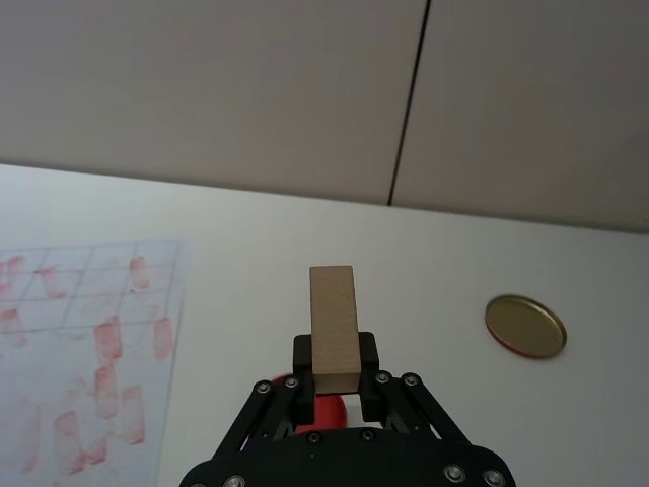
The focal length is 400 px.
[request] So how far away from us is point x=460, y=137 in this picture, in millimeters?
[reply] about 392 mm
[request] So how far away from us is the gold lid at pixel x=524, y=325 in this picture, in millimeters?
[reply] about 337 mm
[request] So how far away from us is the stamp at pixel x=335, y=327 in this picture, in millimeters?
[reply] about 162 mm
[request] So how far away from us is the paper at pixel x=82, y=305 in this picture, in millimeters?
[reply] about 324 mm
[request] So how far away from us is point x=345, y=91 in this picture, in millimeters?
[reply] about 374 mm
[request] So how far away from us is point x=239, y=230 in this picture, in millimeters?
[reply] about 399 mm
